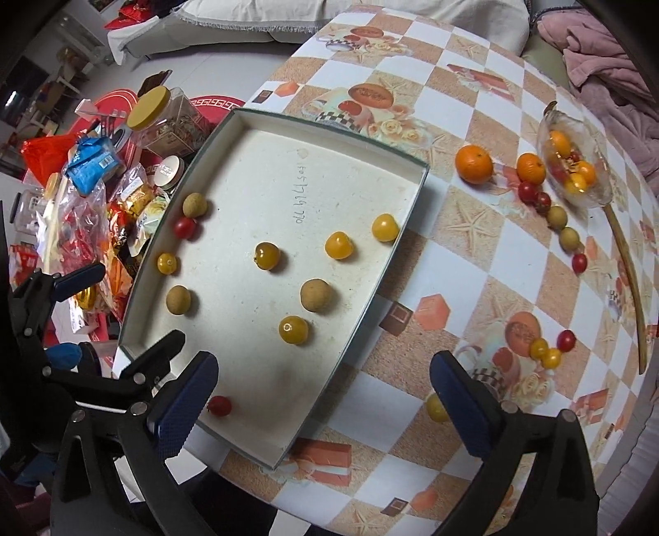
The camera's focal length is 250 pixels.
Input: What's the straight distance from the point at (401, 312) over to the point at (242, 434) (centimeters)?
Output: about 18.8 cm
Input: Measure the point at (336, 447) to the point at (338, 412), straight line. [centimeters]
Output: about 3.8 cm
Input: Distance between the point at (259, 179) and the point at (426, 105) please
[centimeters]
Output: about 20.8 cm
